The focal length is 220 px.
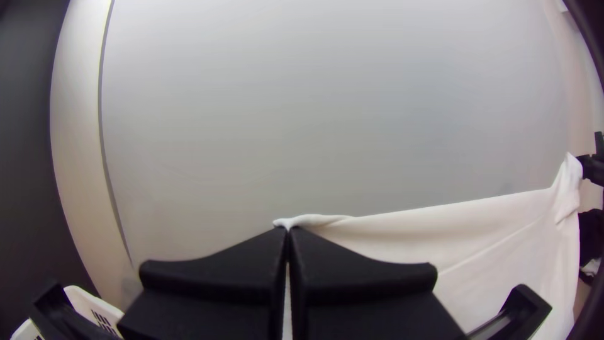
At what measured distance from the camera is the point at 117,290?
653 millimetres

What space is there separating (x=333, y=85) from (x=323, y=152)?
0.135 metres

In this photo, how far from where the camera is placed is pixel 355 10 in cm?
34.6

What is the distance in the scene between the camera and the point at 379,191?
429 mm

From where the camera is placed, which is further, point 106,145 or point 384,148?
point 106,145

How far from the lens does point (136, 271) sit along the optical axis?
0.590m

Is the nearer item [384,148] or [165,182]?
[384,148]

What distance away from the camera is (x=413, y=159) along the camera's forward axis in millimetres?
405

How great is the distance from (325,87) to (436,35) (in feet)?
1.023

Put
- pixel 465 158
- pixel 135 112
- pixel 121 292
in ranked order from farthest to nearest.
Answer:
pixel 121 292 → pixel 135 112 → pixel 465 158

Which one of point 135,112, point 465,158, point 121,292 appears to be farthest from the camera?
point 121,292

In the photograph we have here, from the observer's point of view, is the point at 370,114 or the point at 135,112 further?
the point at 135,112

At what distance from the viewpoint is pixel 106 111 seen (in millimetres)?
471

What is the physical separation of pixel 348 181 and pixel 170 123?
0.422 meters

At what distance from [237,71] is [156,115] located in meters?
0.232

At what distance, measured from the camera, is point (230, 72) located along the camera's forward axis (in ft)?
1.347

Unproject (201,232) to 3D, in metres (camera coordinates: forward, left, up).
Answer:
(0.501, 0.213, -0.145)

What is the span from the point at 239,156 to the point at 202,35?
300 millimetres

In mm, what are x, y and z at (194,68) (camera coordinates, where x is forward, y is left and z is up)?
(417, 209, 239)

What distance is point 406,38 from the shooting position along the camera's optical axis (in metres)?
0.345

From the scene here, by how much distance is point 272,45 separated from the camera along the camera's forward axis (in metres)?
0.388

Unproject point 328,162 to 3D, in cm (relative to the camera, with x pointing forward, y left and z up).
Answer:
(42.8, -8.4, 2.3)

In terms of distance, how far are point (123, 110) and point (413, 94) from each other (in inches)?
28.53
